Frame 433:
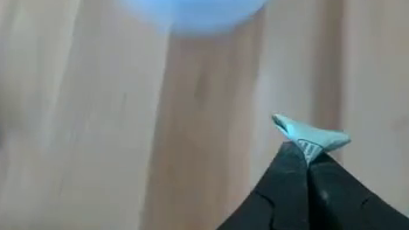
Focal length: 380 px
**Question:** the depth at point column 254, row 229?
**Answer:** 6.2 cm

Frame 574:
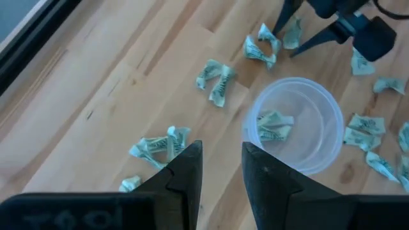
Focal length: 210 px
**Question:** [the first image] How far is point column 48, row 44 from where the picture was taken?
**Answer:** 18.4 cm

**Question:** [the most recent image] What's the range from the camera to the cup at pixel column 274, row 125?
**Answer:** 30.1 cm

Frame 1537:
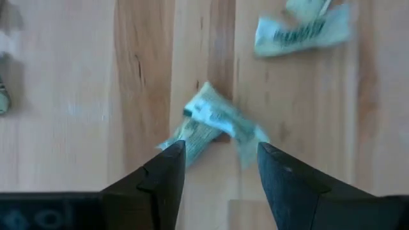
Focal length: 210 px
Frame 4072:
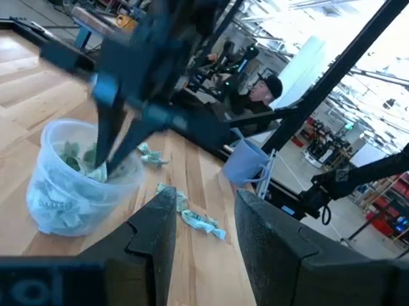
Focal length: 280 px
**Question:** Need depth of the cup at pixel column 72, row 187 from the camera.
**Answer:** 23.6 cm

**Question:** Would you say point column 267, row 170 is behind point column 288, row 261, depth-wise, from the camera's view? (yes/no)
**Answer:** yes

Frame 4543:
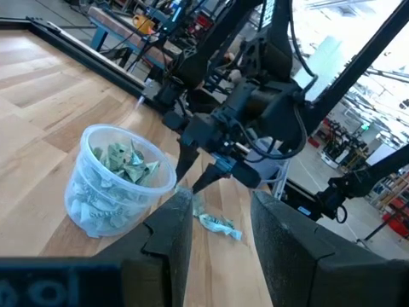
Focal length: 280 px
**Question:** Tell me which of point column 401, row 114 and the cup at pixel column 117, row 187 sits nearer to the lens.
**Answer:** the cup at pixel column 117, row 187

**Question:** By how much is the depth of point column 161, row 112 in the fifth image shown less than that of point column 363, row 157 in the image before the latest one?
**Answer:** 363.7 cm

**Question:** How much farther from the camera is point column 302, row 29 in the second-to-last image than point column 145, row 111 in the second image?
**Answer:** 406.0 cm

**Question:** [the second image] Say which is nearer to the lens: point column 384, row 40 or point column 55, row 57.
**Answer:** point column 384, row 40

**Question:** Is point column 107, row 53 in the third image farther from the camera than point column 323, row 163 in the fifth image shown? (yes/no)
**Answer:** no

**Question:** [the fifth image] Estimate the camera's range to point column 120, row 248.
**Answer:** 6.2 cm

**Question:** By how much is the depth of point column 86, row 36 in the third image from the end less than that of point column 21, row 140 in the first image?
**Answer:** 2.6 cm

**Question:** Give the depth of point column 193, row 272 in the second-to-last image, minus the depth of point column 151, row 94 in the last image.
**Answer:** -38.1 cm

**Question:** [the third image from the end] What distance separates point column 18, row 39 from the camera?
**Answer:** 15.0 cm

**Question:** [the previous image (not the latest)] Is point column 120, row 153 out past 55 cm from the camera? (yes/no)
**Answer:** no

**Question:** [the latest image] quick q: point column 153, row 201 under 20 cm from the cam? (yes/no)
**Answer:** no

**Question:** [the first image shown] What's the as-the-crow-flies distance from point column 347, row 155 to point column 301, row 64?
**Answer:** 4.9 cm

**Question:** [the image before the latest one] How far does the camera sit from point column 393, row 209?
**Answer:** 383.4 cm

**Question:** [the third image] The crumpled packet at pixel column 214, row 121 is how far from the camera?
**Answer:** 13.3 cm

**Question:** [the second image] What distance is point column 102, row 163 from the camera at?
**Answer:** 27.4 cm

